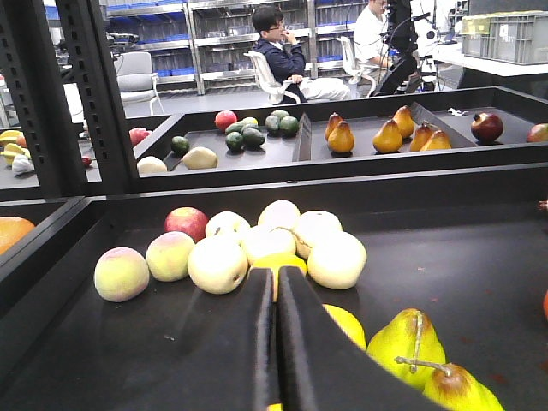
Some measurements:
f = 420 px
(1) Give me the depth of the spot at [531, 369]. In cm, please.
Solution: Approximately 44 centimeters
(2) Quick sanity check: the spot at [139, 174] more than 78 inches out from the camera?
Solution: No
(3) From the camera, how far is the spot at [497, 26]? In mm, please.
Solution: Approximately 2139 millimeters
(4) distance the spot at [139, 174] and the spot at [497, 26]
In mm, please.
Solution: Approximately 2024 millimeters
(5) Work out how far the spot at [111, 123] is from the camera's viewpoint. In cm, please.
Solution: Approximately 82 centimeters
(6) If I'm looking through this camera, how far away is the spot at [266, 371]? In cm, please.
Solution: Approximately 7 centimeters
